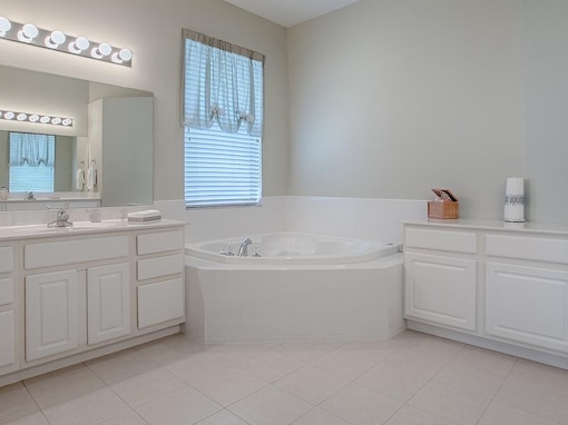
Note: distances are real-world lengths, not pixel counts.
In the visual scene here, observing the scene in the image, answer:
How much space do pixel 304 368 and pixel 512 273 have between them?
134 cm

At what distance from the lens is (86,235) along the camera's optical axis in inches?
86.9

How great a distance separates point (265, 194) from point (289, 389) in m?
2.20

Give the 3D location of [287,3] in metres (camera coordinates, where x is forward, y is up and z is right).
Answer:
(3.44, 1.89, 0.04)

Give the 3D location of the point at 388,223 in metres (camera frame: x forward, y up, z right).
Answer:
(3.27, -0.09, 0.89)

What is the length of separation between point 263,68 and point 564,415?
11.2 feet

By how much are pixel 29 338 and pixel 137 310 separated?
57 centimetres

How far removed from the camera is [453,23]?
2853 millimetres

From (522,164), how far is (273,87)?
7.74 feet

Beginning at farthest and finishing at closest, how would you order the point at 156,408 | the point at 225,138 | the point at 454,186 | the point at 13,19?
the point at 225,138
the point at 454,186
the point at 13,19
the point at 156,408

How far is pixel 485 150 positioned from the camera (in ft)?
8.96

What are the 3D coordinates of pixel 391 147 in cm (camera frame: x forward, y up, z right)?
(324, 55, 91)

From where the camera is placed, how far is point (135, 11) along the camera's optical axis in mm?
2861

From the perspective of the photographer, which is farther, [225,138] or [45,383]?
[225,138]

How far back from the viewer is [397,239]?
3.19 m

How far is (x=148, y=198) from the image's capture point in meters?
2.97

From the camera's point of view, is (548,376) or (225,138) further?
(225,138)

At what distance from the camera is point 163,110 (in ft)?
10.1

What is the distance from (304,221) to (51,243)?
2327mm

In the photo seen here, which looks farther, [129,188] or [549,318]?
[129,188]

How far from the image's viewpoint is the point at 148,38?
9.66ft

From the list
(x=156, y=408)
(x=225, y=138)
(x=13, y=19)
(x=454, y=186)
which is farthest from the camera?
(x=225, y=138)

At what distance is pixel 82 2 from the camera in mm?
2608
